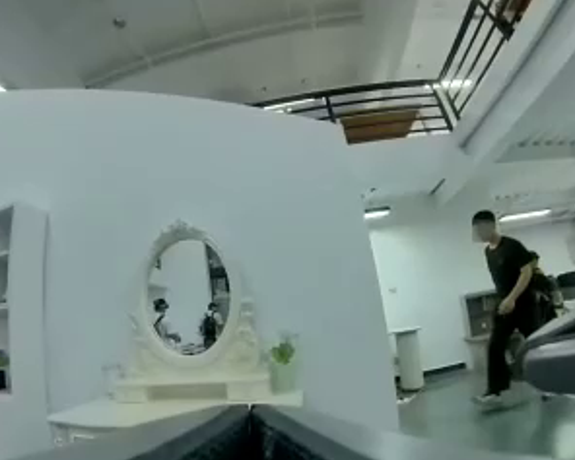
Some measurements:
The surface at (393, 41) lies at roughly 4496mm from the camera.
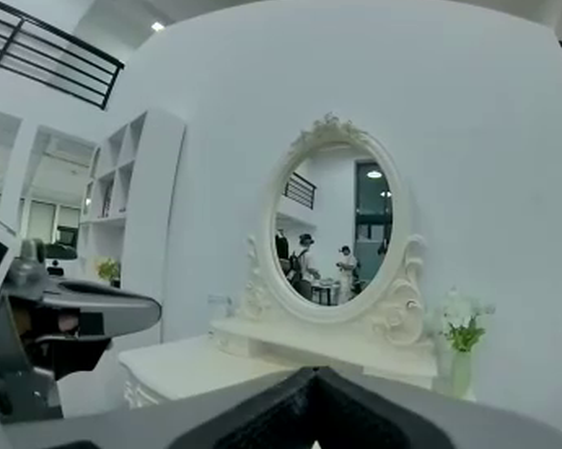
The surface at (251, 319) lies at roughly 861mm from the camera.
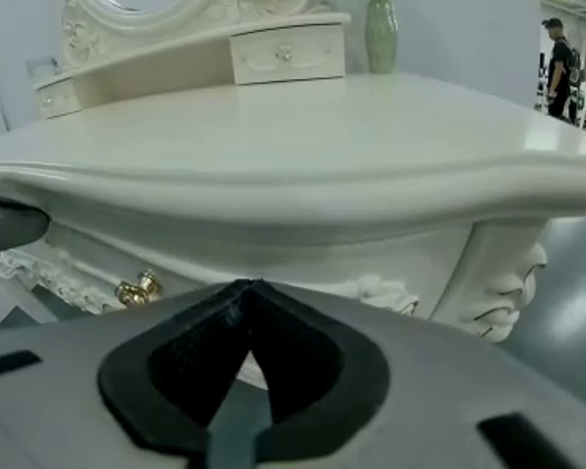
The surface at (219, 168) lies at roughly 85mm from the camera.
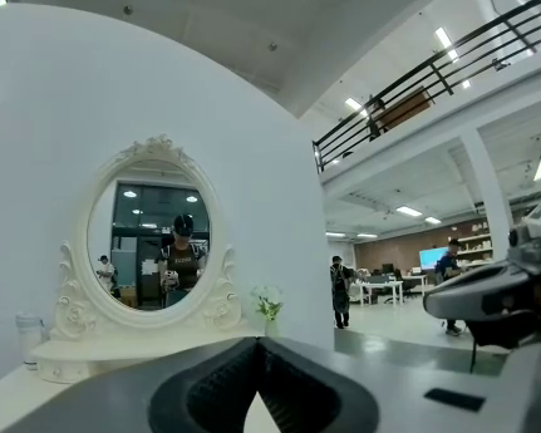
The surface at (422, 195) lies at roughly 3548mm from the camera.
